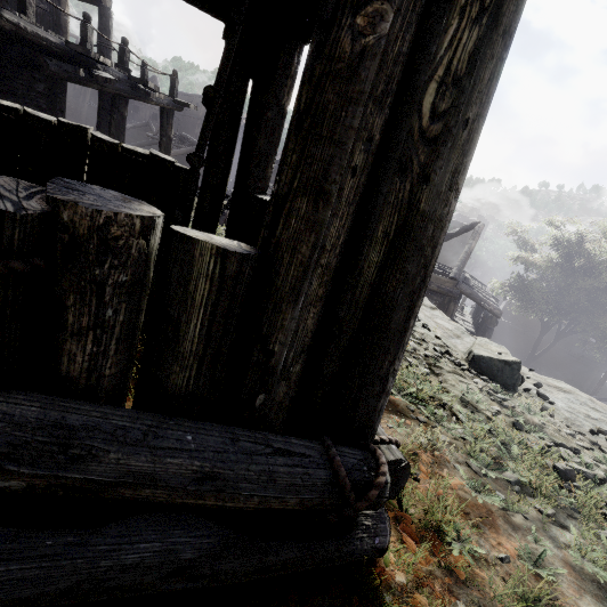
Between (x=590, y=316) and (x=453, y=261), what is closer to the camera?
(x=590, y=316)

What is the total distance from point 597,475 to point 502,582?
1.95m

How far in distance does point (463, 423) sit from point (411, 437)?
23.4 inches

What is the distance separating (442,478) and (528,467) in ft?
2.70

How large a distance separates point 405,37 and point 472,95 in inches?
12.1

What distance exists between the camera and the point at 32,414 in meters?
0.86

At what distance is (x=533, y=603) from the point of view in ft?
5.43

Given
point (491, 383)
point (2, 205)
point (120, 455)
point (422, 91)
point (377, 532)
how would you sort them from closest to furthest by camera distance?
1. point (2, 205)
2. point (120, 455)
3. point (422, 91)
4. point (377, 532)
5. point (491, 383)

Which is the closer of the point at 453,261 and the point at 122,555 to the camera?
the point at 122,555

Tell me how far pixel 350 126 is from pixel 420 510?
1.94 metres

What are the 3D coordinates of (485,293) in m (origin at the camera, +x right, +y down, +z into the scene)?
(10.48, -0.55, 21.14)

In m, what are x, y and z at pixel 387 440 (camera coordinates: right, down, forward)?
(0.40, 0.66, 1.73)

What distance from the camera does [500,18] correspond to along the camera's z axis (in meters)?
1.15

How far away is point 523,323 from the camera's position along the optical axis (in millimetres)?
35286

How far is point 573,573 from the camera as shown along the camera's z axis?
191 centimetres

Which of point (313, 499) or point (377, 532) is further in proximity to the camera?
point (377, 532)

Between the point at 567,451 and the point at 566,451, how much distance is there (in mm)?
74

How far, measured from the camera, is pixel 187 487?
0.99m

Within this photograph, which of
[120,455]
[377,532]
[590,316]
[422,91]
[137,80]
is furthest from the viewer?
[590,316]

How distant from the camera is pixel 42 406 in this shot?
0.88 meters

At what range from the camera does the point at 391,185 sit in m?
1.24

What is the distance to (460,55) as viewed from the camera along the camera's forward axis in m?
1.14

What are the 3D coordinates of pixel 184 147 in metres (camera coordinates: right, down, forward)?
(-8.99, -11.70, 27.77)
